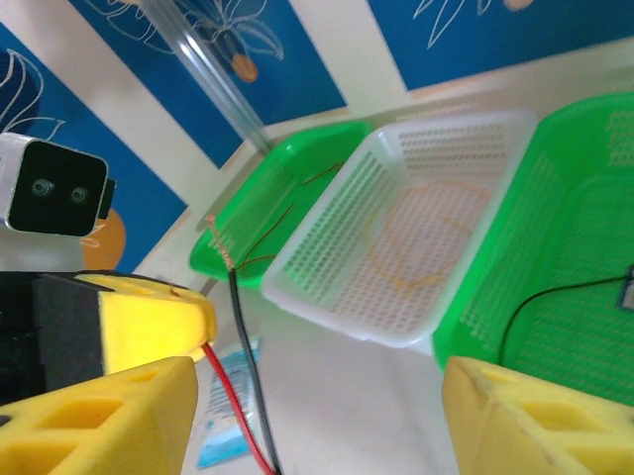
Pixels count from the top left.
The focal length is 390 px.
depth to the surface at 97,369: 5.5 inches
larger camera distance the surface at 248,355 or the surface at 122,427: the surface at 248,355
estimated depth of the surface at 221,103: 33.1 inches
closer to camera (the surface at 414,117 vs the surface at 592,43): the surface at 592,43
